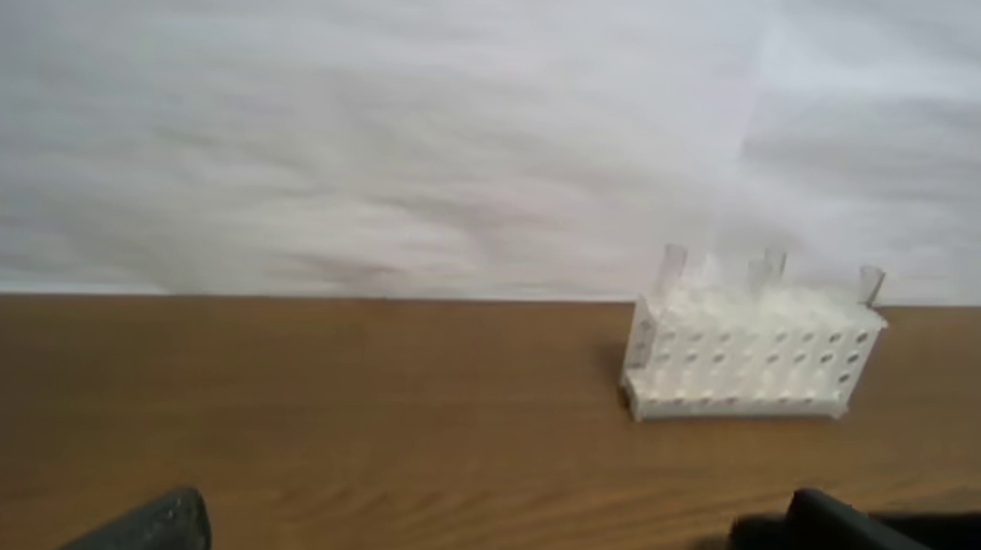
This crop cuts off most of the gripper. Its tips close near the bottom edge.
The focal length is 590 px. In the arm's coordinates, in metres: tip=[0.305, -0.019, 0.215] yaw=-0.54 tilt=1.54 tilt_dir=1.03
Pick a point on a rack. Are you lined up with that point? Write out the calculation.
Rack: pixel (753, 353)
Going straight down, the gripper lands: below the picture
Offset right in the picture ≈ 0.196 m
Offset up in the picture ≈ 0.313 m
Picture right, in the arm's axes = (cos(yaw), sin(yaw)) = (cos(-0.54), sin(-0.54)) = (0.858, -0.514)
Picture up, in the arm's axes = (-sin(yaw), cos(yaw)) = (0.514, 0.858)
Move = offset right × picture right + offset up × picture up = 0.196 × (0.858, -0.514) + 0.313 × (0.514, 0.858) = (0.329, 0.168) m
Target = tip + move = (0.305, -0.019) + (0.329, 0.168) = (0.634, 0.149) m
Length of the move = √(0.329² + 0.168²) = 0.369 m
Lined up (within 0.02 m)? 0.369 ≥ 0.02, so no
